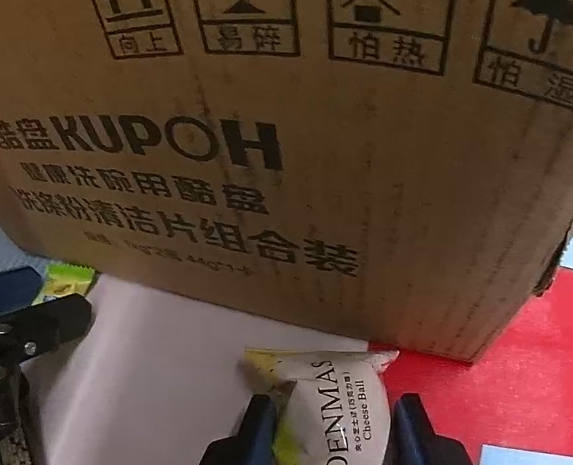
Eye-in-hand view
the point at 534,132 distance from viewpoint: 5 centimetres
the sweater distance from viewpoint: not visible
